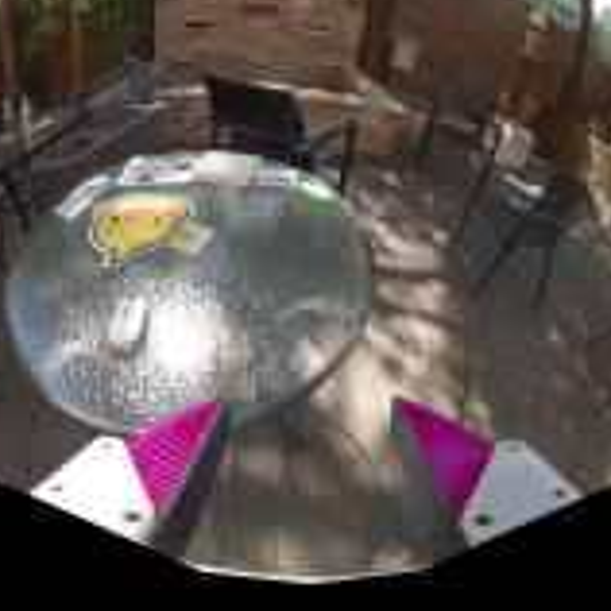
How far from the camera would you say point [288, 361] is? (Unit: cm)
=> 49.2 cm.
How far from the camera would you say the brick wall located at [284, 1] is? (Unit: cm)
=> 274.5 cm.
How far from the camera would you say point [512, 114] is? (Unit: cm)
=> 316.0 cm.
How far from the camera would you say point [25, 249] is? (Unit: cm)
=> 54.5 cm.
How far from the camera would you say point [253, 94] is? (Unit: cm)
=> 108.3 cm.
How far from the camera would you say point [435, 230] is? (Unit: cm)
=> 205.1 cm.
